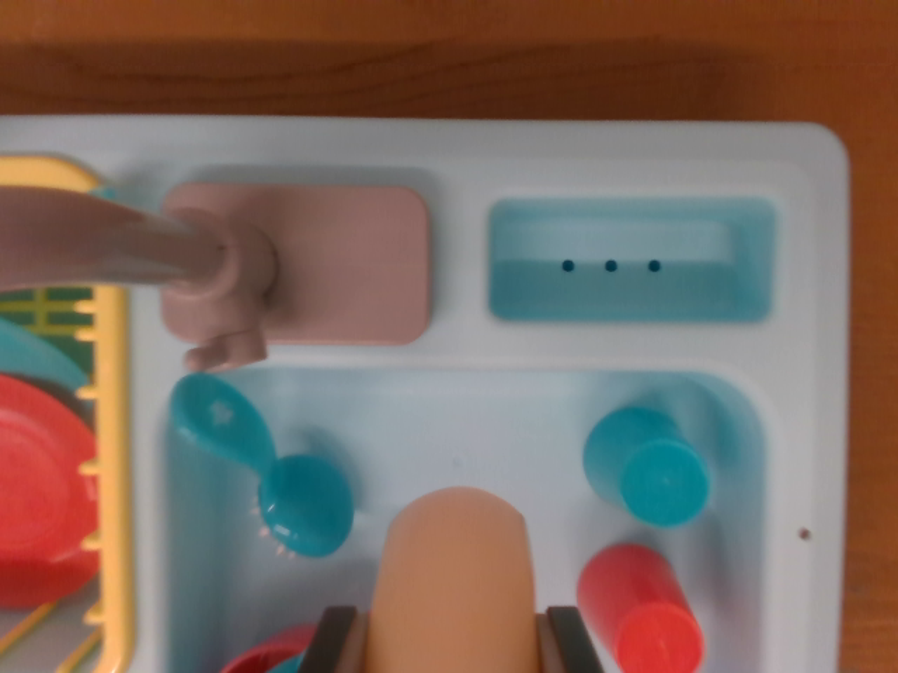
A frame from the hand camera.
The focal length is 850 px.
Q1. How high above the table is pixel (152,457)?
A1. It's 100 mm up.

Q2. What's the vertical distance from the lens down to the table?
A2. The camera is at 381 mm.

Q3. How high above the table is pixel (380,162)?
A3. Its height is 102 mm.

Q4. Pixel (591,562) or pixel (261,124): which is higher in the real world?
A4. Pixel (261,124) is higher.

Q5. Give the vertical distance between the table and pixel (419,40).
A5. Its height is 0 mm.

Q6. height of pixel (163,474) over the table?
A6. It's 97 mm up.

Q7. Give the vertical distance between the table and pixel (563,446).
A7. Its height is 42 mm.

